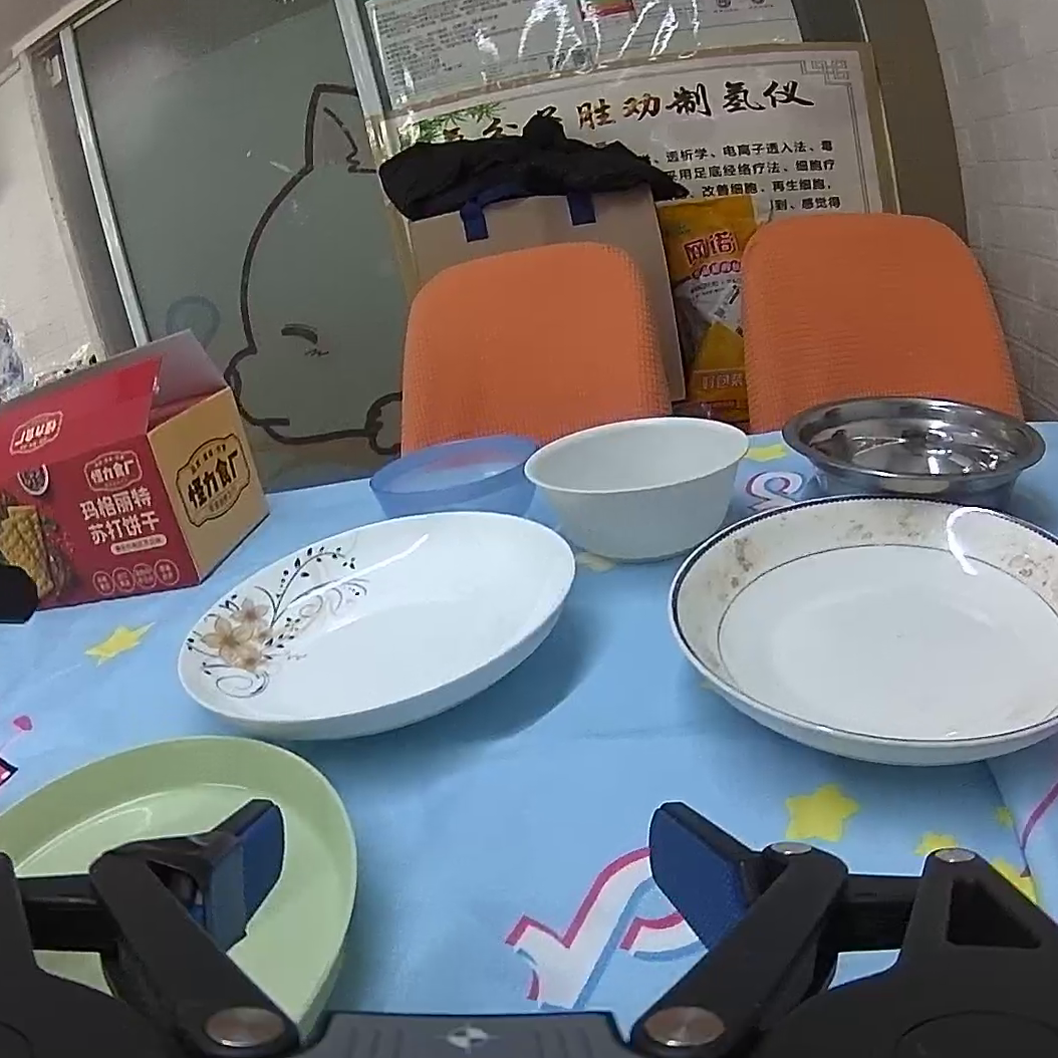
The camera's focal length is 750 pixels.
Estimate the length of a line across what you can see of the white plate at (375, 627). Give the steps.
Actual span: about 17.1 cm
Edge pixels: (189, 693), (573, 559)
Span in pixels = sqrt((573 - 189)^2 + (693 - 559)^2) = 407 px
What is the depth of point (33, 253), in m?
1.555
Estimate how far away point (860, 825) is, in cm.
18.8
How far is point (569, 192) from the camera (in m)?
1.037
